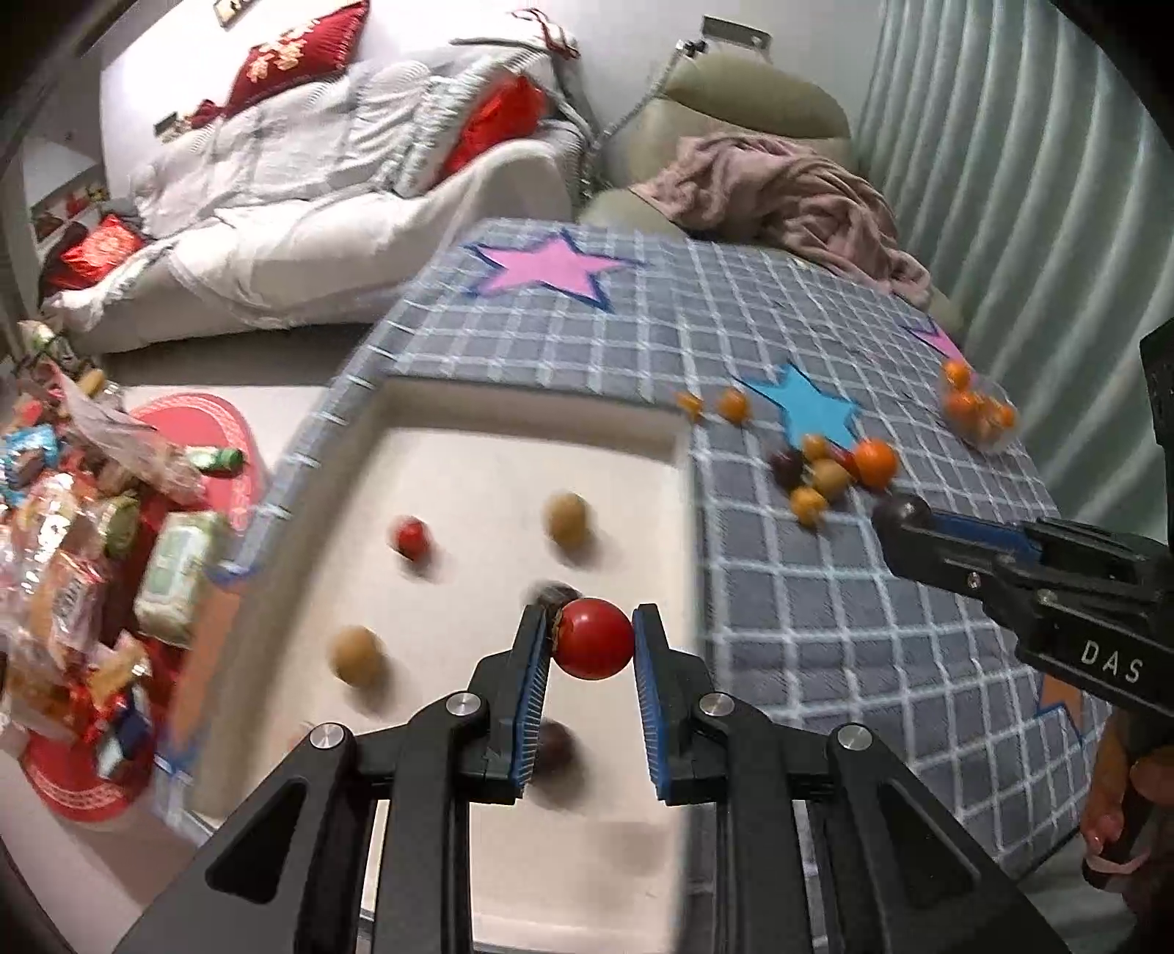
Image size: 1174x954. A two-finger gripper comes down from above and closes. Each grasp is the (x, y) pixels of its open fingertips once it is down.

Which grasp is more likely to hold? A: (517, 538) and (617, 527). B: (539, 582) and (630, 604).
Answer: A

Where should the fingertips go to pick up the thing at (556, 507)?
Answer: [[527, 526], [608, 534]]

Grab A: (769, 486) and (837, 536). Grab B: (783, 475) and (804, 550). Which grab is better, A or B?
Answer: A

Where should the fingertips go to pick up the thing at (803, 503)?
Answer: [[781, 503], [827, 518]]

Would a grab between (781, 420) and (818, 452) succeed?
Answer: No

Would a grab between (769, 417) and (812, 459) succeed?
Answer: No

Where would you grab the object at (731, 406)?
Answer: [[718, 398], [754, 423]]

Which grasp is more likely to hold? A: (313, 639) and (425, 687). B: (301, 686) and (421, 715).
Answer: A

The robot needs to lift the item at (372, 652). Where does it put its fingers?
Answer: [[334, 702], [397, 627]]

